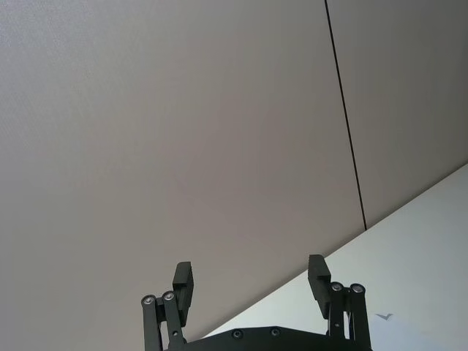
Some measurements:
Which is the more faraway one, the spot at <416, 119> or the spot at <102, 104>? spot at <416, 119>
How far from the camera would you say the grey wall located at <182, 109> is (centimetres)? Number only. 33.5
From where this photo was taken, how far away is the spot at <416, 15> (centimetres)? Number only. 50.3
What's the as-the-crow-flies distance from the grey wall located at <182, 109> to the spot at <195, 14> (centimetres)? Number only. 11.0
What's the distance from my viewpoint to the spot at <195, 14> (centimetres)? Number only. 33.1
